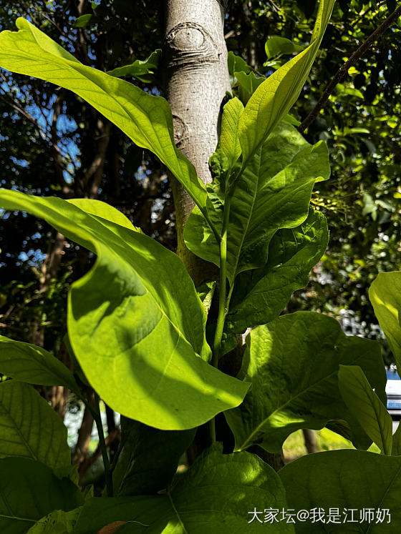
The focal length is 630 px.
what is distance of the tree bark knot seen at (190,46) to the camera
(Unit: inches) 35.6 in
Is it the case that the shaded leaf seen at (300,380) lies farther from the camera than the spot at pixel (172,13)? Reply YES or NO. NO
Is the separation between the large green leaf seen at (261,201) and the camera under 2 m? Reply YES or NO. YES
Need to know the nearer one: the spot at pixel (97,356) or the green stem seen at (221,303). the spot at pixel (97,356)
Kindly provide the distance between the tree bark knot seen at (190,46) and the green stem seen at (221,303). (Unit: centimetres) 40.2 cm
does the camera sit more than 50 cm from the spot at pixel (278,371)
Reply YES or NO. YES
